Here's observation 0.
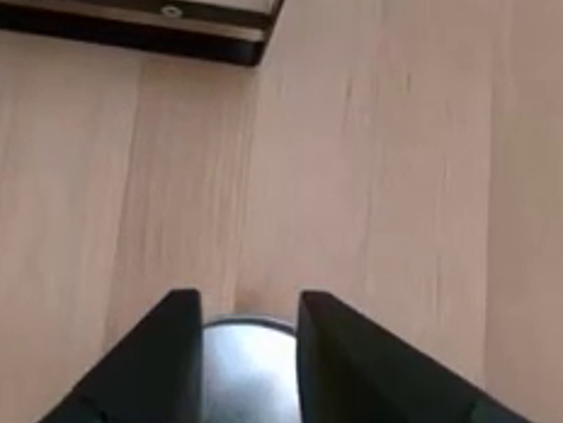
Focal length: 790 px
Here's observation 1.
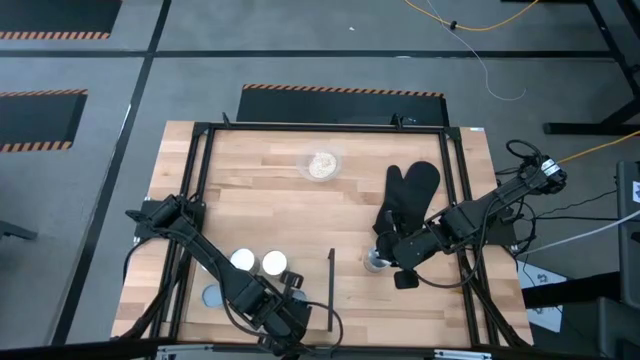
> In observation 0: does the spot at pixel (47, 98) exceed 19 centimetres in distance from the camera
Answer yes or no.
yes
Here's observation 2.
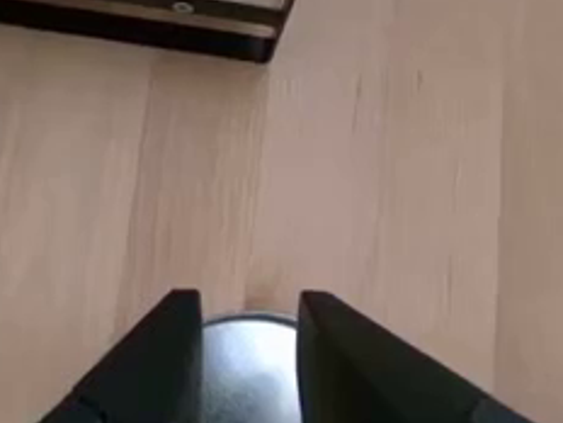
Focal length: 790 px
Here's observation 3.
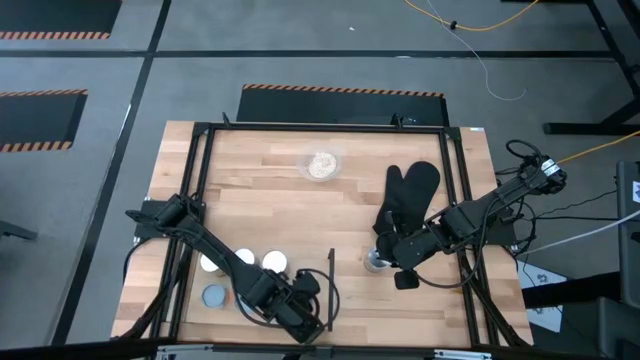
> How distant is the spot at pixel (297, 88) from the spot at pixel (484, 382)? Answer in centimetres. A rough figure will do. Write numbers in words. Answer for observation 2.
thirteen centimetres
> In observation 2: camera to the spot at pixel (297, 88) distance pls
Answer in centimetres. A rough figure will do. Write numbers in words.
thirty-two centimetres
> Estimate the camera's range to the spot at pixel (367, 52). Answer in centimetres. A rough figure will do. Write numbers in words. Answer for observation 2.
thirty-two centimetres
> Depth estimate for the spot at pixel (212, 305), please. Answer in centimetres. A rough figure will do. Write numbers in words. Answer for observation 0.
thirty centimetres
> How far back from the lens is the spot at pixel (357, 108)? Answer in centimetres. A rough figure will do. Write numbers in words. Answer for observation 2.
thirty-two centimetres
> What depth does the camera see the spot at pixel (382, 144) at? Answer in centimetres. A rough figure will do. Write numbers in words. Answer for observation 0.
thirty-two centimetres
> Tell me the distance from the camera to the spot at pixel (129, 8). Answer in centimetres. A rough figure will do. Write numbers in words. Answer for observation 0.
twenty-eight centimetres
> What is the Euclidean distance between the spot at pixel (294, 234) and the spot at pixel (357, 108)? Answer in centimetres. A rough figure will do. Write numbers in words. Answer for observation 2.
six centimetres
